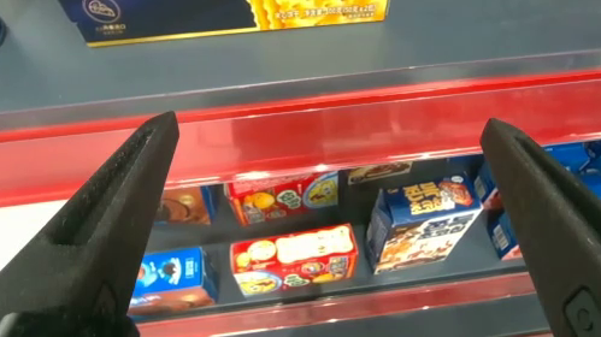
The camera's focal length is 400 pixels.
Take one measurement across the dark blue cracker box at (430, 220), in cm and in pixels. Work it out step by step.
Real size ~ 13.7 cm
Edge pixels: (367, 234), (480, 210)
Size in the image = sqrt((480 - 367)**2 + (234 - 210)**2) = 116 px
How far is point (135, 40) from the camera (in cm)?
20.3
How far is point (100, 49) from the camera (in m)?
0.203
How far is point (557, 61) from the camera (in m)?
0.196
